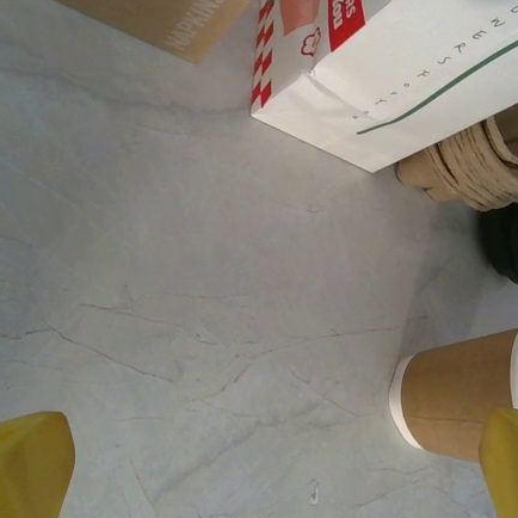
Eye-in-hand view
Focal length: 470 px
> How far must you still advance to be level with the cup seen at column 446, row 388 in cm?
Around 14.3 cm to go.
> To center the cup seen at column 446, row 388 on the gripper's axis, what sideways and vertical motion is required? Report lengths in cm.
The sideways and vertical offset from the gripper's axis to the cup seen at column 446, row 388 is 10.2 cm to the right and 11.5 cm down.
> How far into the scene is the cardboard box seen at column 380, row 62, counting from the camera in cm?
Maybe 24.0 cm.
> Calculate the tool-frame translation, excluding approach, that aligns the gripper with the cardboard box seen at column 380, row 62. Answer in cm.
Go 5.6 cm to the right and 5.7 cm up.
